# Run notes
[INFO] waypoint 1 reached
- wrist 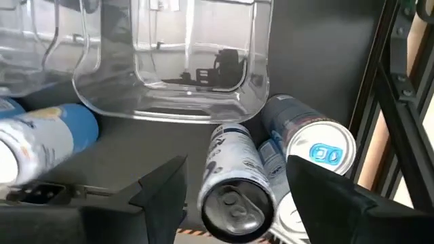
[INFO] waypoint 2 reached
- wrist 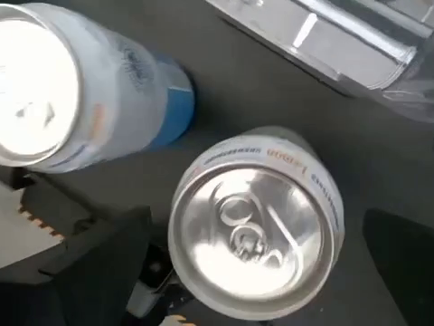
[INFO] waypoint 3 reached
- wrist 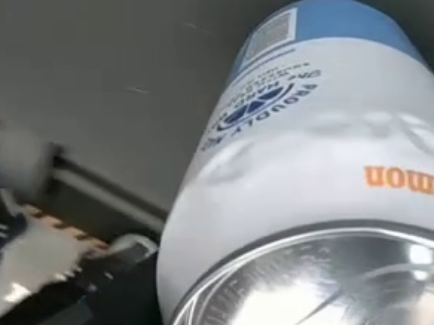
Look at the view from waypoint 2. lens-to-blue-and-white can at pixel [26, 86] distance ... 10.6 cm
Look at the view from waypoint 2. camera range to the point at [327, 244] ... 9.4 cm
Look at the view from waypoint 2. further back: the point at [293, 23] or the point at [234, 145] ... the point at [293, 23]
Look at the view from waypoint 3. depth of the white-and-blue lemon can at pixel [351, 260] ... 6.7 cm
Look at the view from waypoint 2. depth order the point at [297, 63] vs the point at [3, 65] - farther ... the point at [297, 63]
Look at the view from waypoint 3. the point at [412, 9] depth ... 17.4 cm
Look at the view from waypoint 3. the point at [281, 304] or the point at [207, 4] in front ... the point at [281, 304]
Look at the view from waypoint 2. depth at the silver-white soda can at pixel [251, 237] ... 9.7 cm
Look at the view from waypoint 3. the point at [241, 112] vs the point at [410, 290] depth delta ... 2.9 cm
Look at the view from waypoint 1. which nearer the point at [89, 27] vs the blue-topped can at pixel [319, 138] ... the blue-topped can at pixel [319, 138]
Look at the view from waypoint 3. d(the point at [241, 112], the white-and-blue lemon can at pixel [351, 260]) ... 4.0 cm
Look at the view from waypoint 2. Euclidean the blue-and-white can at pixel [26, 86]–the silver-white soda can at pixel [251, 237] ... 9.4 cm
